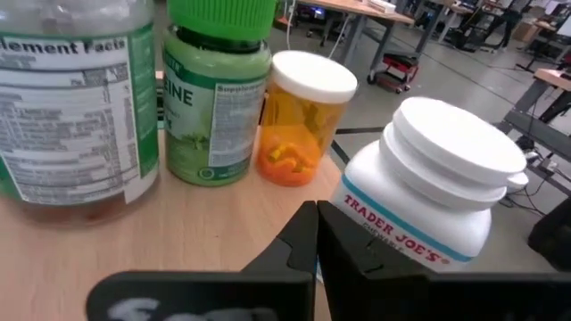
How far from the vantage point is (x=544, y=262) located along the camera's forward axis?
1671 millimetres

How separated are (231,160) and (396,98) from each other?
3277mm

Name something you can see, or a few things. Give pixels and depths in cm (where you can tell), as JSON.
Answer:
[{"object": "green bottle", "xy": [219, 99], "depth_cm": 12.1}, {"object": "white-capped white bottle", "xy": [428, 196]}, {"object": "orange bottle", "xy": [299, 134], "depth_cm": 14.8}, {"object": "large green-labelled bottle", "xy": [72, 107], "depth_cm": 8.6}]

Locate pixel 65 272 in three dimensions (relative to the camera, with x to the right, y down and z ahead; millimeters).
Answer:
(-82, 41, 105)

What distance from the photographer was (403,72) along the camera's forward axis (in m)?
3.26

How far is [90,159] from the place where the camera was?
3.91 inches

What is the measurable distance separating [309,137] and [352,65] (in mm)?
3462

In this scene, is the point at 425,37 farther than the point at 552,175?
Yes

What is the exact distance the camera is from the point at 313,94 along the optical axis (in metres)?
0.13

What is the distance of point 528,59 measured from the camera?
5.57 m

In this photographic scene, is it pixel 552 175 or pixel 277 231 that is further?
pixel 552 175

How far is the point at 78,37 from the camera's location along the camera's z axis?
0.254 feet

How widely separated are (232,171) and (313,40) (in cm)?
390.9

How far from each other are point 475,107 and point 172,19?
406.9 centimetres

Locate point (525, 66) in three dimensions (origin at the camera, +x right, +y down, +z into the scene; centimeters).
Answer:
(455.3, -182.0, 543.2)

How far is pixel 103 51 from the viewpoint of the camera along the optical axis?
8.3cm

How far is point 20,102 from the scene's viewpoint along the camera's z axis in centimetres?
8.0

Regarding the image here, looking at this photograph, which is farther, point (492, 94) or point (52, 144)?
point (492, 94)
